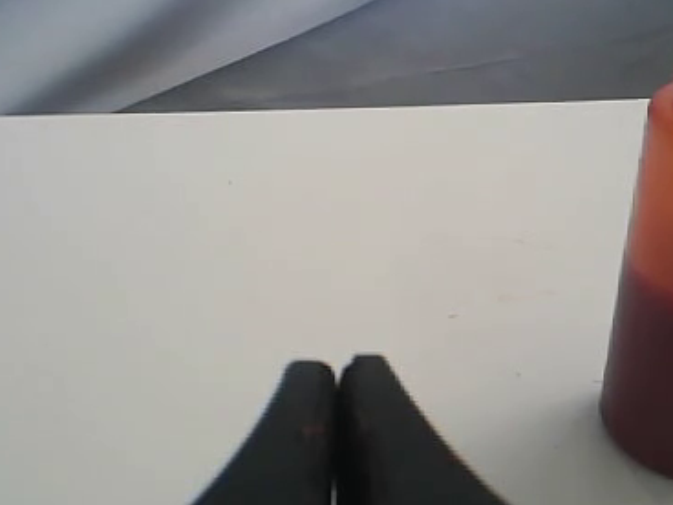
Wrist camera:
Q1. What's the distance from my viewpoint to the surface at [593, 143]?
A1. The depth is 63.5 cm.

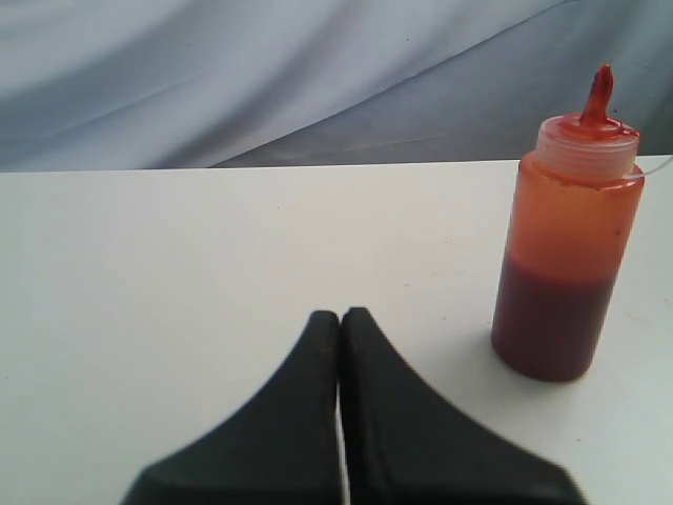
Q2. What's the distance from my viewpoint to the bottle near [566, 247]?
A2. The depth is 31.1 cm.

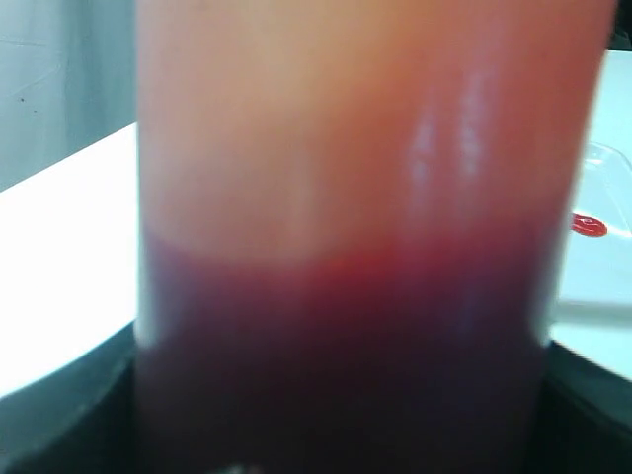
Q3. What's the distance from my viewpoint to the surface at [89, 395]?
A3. The depth is 7.3 cm.

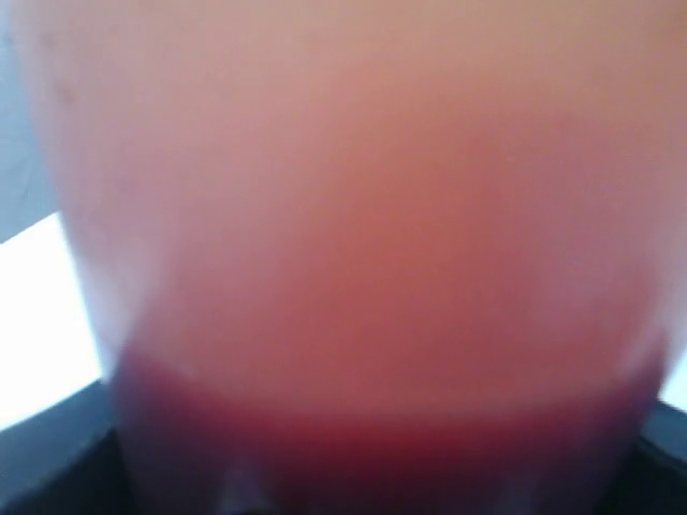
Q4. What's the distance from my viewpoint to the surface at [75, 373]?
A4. The depth is 28.1 cm.

